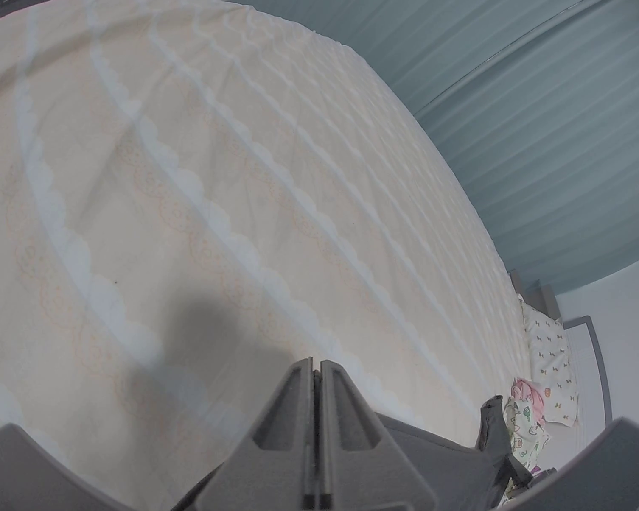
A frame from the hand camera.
nearer the camera? the spot at pixel (400, 55) or the spot at pixel (315, 330)
The spot at pixel (315, 330).

nearer the camera? the spot at pixel (505, 229) or the spot at pixel (455, 202)
The spot at pixel (455, 202).

nearer the camera? the spot at pixel (197, 364) or the spot at pixel (484, 383)
The spot at pixel (197, 364).

The spot at pixel (457, 139) is how far from the camera (m)? No need to be exact.
1.04m.

